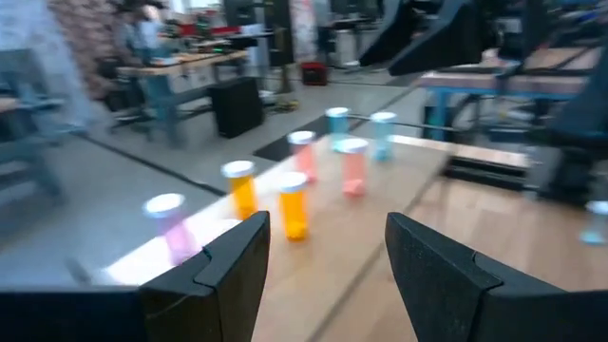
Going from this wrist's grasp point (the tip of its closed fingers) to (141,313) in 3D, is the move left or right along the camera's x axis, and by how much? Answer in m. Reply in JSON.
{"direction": "left", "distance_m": 0.029}

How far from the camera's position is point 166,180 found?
2619 millimetres

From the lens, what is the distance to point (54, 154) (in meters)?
3.410

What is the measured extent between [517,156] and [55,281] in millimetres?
2176

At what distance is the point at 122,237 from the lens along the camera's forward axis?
1955 millimetres

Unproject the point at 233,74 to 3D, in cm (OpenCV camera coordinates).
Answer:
(-91.5, -124.8, 386.6)

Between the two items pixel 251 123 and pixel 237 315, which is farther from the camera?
pixel 251 123

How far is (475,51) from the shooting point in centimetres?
29.8

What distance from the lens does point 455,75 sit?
4.943 feet

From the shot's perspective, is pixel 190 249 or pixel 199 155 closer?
pixel 190 249

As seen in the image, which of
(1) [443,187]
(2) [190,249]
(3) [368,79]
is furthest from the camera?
(3) [368,79]

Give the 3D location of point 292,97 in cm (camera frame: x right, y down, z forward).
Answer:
(-20.4, -112.8, 455.3)

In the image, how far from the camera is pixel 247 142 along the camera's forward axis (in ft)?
10.409

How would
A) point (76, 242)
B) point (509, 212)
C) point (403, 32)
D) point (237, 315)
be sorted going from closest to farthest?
point (237, 315)
point (403, 32)
point (509, 212)
point (76, 242)

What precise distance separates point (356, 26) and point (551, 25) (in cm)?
577.3

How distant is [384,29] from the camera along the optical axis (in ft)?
1.098

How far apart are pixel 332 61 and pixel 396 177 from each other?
5607 millimetres

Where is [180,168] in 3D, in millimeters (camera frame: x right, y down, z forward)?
(-1143, -46, 2787)

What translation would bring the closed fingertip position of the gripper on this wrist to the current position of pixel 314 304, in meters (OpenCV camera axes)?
(-0.004, 0.077, 0.115)

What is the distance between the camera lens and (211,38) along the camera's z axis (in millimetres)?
3652

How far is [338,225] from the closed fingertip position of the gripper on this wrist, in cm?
19.8

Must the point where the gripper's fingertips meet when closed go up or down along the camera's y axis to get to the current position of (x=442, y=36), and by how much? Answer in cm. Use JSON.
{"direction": "up", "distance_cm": 14.5}

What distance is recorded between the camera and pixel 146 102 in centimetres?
360.9

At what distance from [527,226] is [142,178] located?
9.309ft

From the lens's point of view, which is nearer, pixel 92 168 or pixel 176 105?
pixel 92 168

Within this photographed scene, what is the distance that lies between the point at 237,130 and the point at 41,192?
5.965ft

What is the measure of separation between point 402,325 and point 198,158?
2.872m
